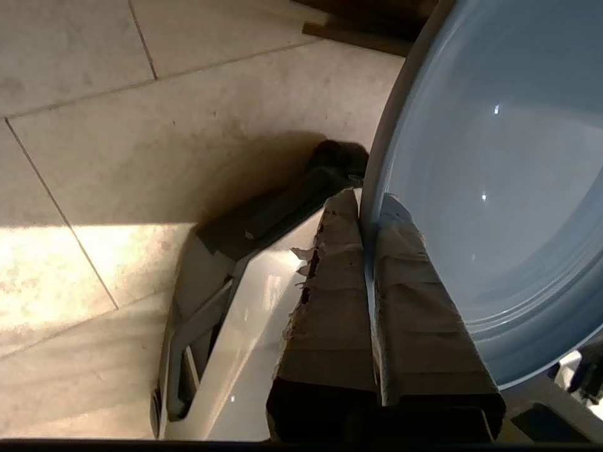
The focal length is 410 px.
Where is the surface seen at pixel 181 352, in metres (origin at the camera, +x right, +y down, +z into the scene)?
(-0.150, 0.160, 0.521)

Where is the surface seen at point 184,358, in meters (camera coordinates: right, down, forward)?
(-0.149, 0.170, 0.530)

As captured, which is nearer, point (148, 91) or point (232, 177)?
point (148, 91)

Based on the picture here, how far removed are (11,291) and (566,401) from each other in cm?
72.8

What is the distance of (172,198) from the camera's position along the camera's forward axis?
64.3 cm

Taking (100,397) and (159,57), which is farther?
(100,397)

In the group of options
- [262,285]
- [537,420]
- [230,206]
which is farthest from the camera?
[230,206]

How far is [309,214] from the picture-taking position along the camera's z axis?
479 millimetres

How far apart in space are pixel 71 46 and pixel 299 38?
30.3cm

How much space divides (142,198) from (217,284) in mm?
201

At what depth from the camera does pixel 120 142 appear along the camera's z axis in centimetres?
57.5

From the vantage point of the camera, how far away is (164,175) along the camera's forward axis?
62.3 cm

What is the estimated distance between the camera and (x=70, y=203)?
582 millimetres

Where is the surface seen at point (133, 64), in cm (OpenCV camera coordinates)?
(-21.5, -20.8, 54.0)

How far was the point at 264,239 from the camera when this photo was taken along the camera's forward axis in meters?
0.489

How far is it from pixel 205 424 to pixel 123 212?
32.4 cm

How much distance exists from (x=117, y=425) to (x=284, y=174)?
58.1cm

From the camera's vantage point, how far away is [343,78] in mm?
685

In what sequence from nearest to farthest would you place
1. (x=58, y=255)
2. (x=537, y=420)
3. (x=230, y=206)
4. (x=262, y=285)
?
(x=537, y=420) → (x=262, y=285) → (x=58, y=255) → (x=230, y=206)

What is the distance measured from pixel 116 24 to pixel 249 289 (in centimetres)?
36.2

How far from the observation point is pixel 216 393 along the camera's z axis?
0.547 meters

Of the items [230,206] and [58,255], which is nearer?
[58,255]

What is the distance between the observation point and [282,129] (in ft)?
2.215
